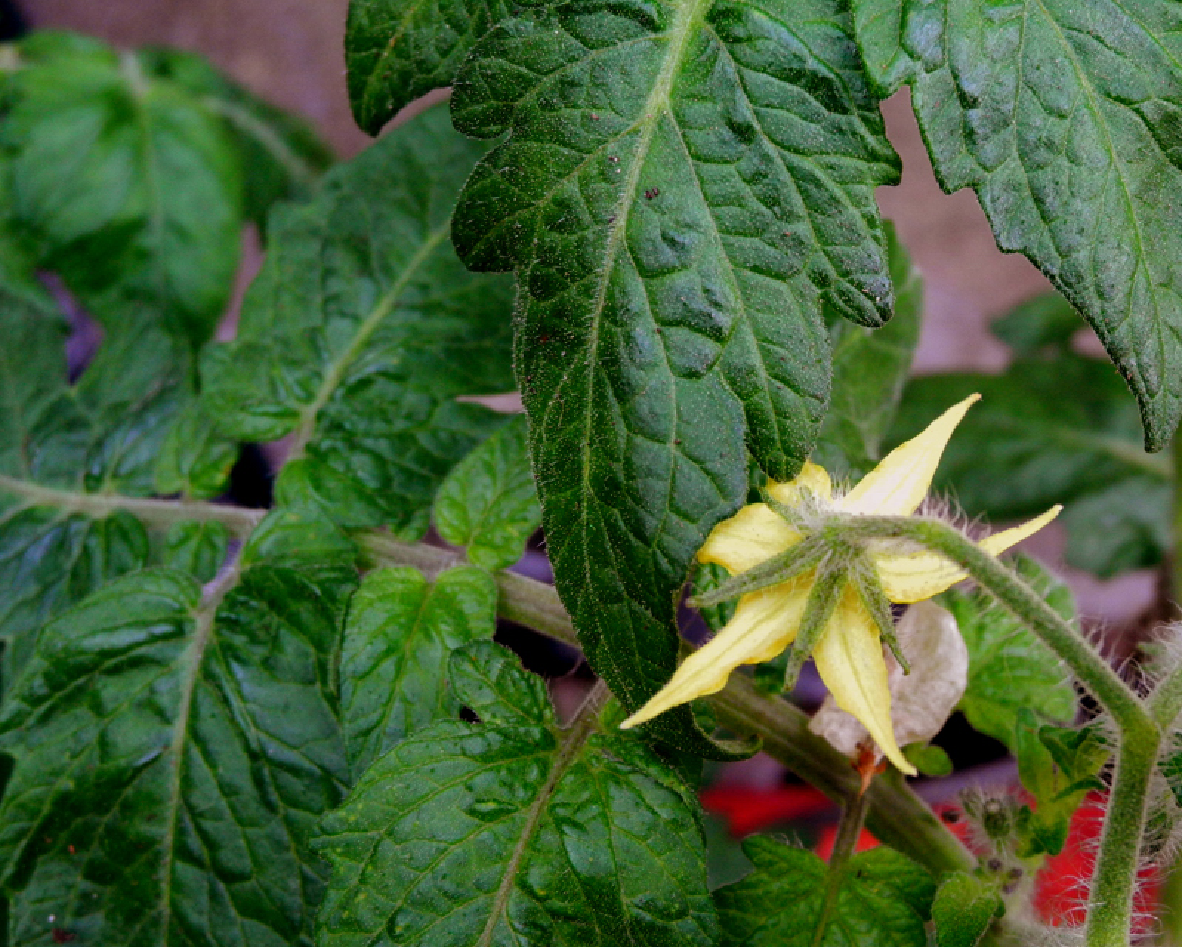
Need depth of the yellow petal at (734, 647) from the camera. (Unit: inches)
4.0 inches.
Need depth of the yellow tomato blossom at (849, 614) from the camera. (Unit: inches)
4.0 inches.
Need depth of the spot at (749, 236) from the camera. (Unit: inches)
4.1 inches.
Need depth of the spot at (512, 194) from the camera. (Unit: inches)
4.3 inches.
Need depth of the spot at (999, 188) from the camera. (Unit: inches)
4.2 inches.
